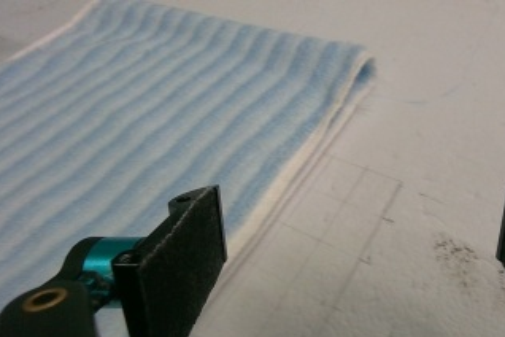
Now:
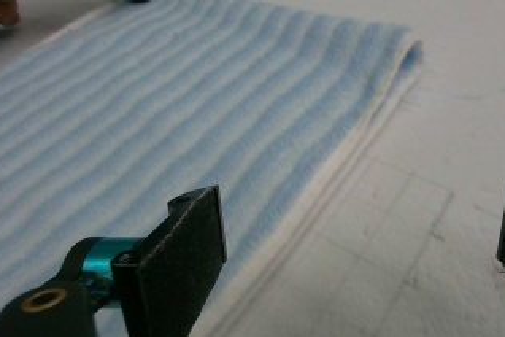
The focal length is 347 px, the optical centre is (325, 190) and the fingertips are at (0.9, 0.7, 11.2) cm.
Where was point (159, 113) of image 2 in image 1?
[133, 123]
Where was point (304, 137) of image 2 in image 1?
[269, 141]
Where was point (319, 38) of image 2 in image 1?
[284, 54]
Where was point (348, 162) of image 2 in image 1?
[310, 161]
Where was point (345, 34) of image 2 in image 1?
[307, 50]
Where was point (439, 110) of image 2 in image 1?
[389, 115]
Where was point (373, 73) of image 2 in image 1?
[332, 85]
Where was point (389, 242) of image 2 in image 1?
[346, 226]
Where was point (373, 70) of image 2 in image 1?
[332, 82]
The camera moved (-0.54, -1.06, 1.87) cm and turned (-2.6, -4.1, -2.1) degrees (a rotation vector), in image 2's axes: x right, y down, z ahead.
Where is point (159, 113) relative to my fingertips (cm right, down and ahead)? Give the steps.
In image 1: (133, 123)
Lens distortion: small
With the camera's turn undone = (133, 123) rotated by (2.6, 4.1, 2.1) degrees = (165, 103)
Parallax in y = 103 - 113 = -10 px
Pixels from centre = 103 - 190 = -87 px
Depth = (focal length * move down - pixels from centre * move ahead) / parallax = (347 * (-1.06) - (-87) * 1.87) / (-10) = (-367.82 - (-162.69)) / (-10) = -205.13 / (-10) = 20.5 cm
Right of the camera = (x - centre x) * depth / focal length = (159 - 325) * 20.5 / 347 = -9.8 cm
Down from the camera = (y - centre y) * depth / focal length = (113 - 190) * 20.5 / 347 = -4.5 cm
Offset = (right, down, depth) - fingertips = (-9.8, -4.5, 20.5) - (0.9, 0.7, 11.2) = (-10.7, -5.2, 9.3) cm
Would the fingertips close on that exact spot? no
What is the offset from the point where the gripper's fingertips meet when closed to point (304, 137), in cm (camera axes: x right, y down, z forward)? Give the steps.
In image 1: (269, 141)
Lens distortion: small
With the camera's turn undone = (269, 141) rotated by (2.6, 4.1, 2.1) degrees = (296, 124)
Parallax in y = 124 - 137 = -13 px
Pixels from centre = 124 - 190 = -66 px
Depth = (focal length * move down - pixels from centre * move ahead) / parallax = (347 * (-1.06) - (-66) * 1.87) / (-13) = (-367.82 - (-123.42)) / (-13) = -244.4 / (-13) = 18.8 cm
Right of the camera = (x - centre x) * depth / focal length = (304 - 325) * 18.8 / 347 = -1.1 cm
Down from the camera = (y - centre y) * depth / focal length = (137 - 190) * 18.8 / 347 = -2.9 cm
Offset = (right, down, depth) - fingertips = (-1.1, -2.9, 18.8) - (0.9, 0.7, 11.2) = (-2.0, -3.6, 7.6) cm
Would the fingertips close on that exact spot? no
